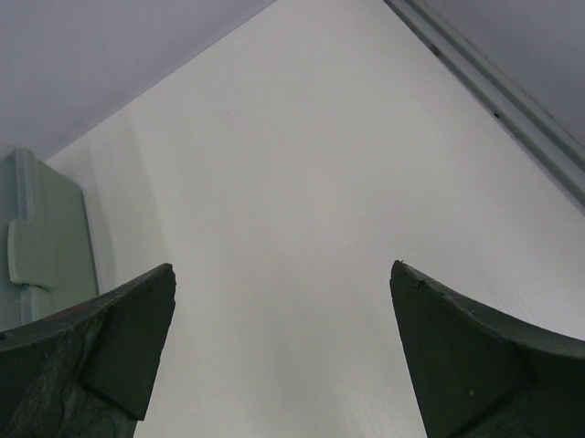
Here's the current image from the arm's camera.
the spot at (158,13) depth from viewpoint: 58 centimeters
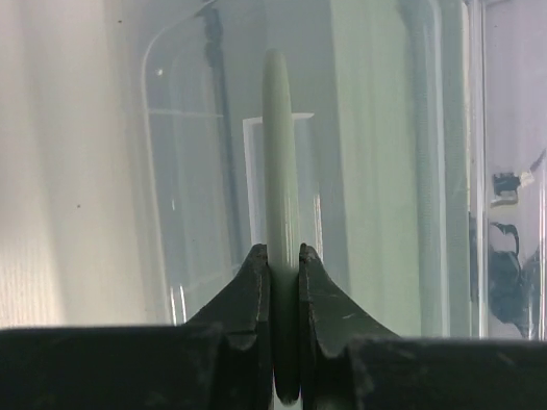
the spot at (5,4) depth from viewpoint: 33 centimeters
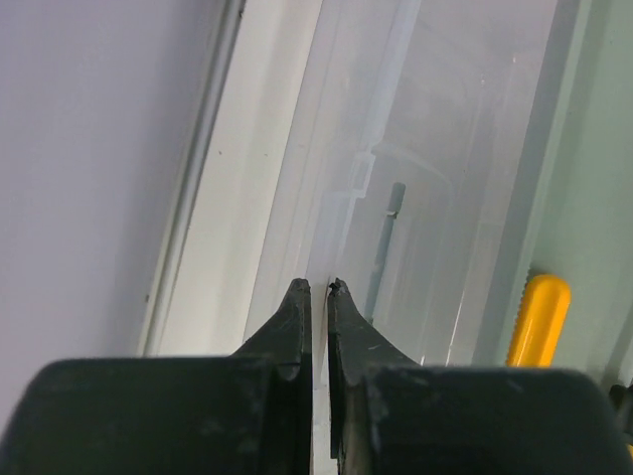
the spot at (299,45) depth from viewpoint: 43 centimeters
